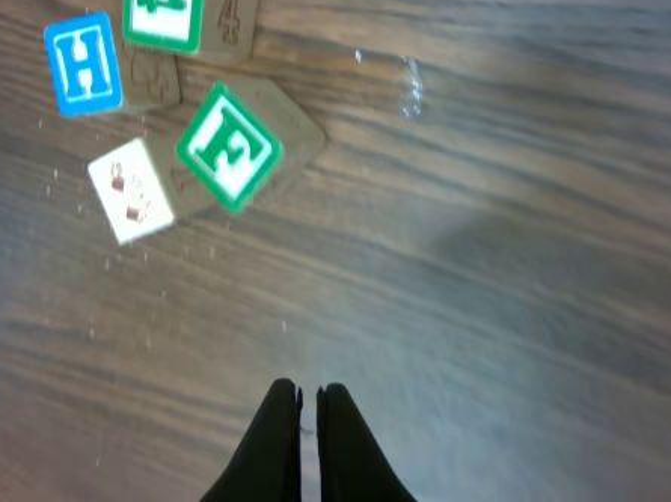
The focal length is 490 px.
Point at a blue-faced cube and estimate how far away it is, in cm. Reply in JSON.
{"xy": [112, 77], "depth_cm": 15.9}
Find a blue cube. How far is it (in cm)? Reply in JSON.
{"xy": [79, 39], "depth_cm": 16.1}
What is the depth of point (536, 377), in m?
0.160
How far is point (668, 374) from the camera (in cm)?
14.4
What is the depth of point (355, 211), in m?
0.171
